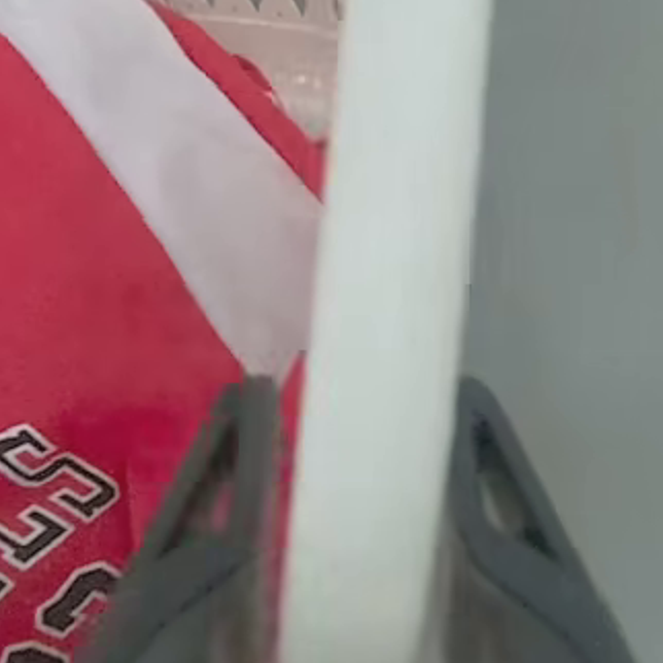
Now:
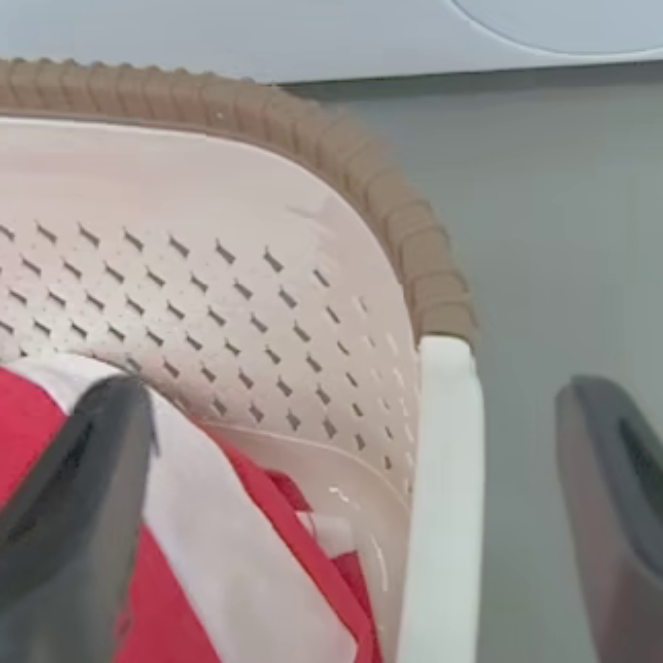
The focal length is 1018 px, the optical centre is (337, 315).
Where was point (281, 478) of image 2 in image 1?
[244, 62]
